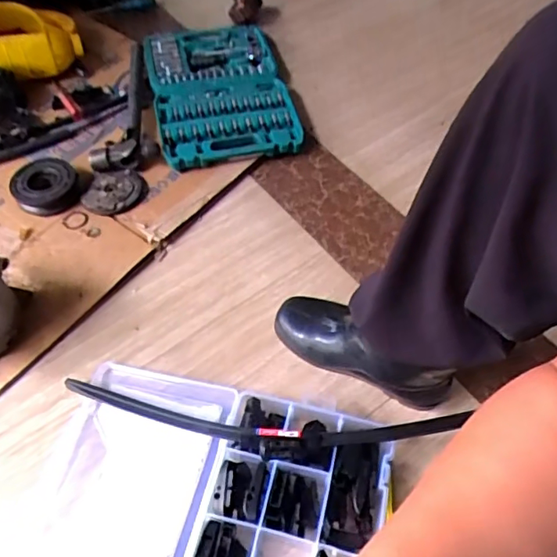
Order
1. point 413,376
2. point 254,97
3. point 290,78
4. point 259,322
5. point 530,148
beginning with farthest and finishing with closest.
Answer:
point 290,78 → point 254,97 → point 259,322 → point 413,376 → point 530,148

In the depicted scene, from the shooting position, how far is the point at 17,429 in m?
0.695

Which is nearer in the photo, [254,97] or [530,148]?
[530,148]

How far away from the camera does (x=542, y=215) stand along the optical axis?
1.183ft

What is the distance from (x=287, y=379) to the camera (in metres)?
0.735

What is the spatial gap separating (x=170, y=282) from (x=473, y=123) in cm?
53.7

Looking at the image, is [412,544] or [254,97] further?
[254,97]

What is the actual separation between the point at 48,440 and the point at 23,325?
0.552 feet

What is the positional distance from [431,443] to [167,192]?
555 mm

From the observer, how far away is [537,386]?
1.091ft

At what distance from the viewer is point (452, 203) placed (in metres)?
0.420

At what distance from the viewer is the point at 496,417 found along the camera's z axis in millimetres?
330

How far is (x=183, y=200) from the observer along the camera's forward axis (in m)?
0.890

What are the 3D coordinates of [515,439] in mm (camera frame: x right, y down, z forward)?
(137, 93, 309)

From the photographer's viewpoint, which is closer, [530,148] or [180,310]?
[530,148]

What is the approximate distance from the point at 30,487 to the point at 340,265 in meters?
0.525

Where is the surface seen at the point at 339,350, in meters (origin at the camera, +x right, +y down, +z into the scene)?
(0.081, 0.094, 0.701)

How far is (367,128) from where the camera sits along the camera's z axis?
1.020m

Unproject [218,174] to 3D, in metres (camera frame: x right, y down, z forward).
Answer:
(-0.104, -0.180, 0.928)

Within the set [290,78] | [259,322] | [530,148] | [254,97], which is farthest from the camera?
[290,78]

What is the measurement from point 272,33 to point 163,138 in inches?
15.94

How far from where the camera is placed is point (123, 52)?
1.053 metres

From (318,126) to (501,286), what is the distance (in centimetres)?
68.9
